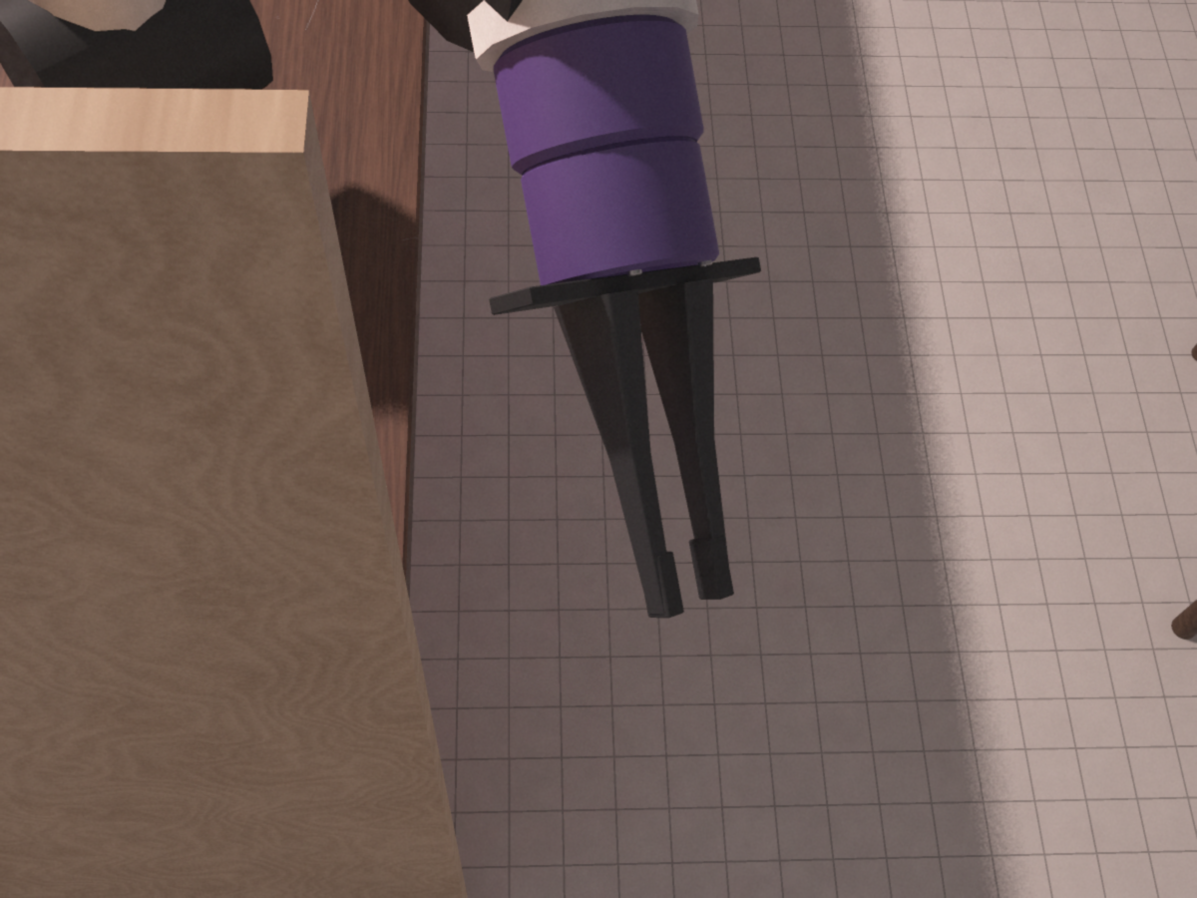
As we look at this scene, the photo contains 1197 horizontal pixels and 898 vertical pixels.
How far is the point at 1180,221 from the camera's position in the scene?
182.7 cm

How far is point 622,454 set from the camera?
0.476 m

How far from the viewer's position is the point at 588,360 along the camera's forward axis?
0.476 metres

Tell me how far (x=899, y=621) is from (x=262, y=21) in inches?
37.80

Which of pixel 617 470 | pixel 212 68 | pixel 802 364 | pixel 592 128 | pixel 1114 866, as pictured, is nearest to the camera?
pixel 592 128

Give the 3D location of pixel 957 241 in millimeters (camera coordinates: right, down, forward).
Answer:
(469, -271, 1793)

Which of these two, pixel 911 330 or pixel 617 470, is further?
pixel 911 330

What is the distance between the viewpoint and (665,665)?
150.0 cm

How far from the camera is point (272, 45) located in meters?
0.919

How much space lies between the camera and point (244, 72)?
72.8cm

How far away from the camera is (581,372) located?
0.481 m

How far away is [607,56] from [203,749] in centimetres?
49.9

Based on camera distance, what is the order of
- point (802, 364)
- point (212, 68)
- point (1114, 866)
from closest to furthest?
point (212, 68) → point (1114, 866) → point (802, 364)

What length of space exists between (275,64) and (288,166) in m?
0.619

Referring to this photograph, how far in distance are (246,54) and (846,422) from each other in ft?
3.502

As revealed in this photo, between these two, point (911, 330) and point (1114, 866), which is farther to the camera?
point (911, 330)

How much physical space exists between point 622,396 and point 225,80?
371 mm

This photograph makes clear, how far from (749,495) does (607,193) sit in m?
1.170

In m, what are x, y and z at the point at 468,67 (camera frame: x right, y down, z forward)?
(-0.180, -0.528, 1.895)

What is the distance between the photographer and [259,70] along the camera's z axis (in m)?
0.735

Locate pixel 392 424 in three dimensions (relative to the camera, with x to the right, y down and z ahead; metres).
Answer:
(-0.118, -0.014, 0.787)

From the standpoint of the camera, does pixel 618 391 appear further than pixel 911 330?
No

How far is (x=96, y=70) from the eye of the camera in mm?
679
